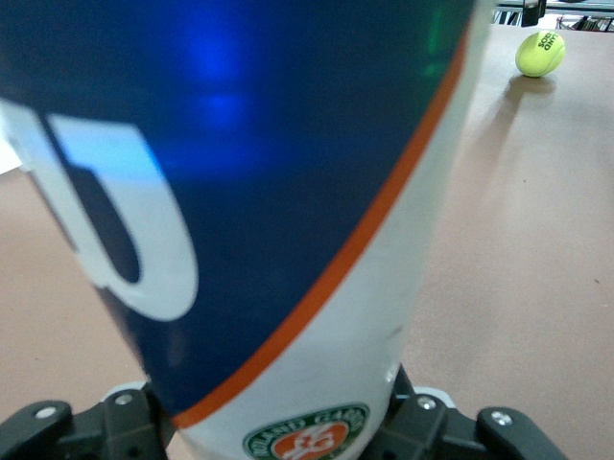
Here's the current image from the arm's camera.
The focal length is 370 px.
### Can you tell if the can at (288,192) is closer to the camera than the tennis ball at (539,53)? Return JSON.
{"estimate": true}

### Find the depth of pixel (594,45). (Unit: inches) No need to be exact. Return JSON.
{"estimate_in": 31}

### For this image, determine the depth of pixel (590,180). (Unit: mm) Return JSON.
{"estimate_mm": 382}

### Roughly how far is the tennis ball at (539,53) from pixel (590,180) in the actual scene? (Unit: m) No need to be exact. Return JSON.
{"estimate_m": 0.33}

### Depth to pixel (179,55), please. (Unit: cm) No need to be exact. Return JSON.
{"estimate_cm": 4}

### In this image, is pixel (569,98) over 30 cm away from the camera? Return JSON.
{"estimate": true}

